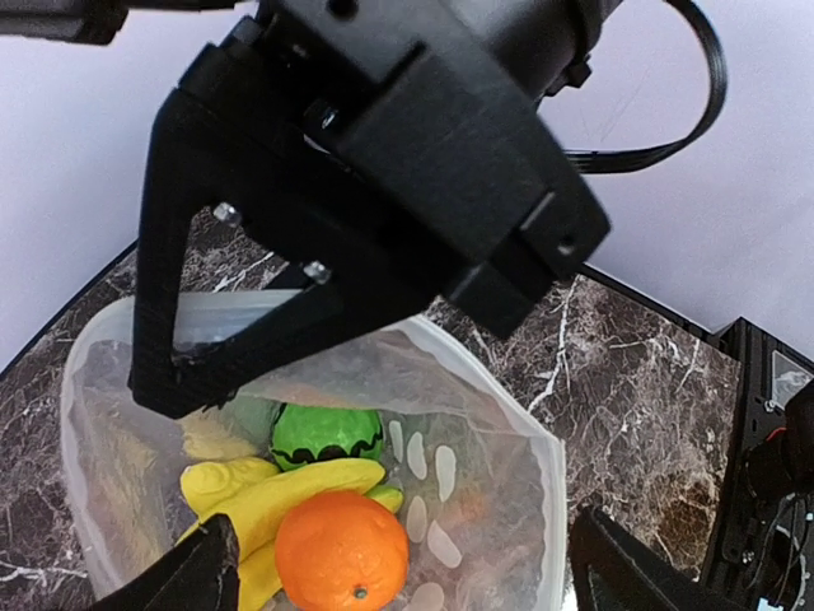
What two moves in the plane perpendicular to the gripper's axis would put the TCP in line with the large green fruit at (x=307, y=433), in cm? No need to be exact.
left by 6 centimeters and down by 9 centimeters
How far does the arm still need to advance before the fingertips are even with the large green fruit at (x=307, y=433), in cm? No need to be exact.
14 centimeters
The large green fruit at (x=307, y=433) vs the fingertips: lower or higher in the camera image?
higher
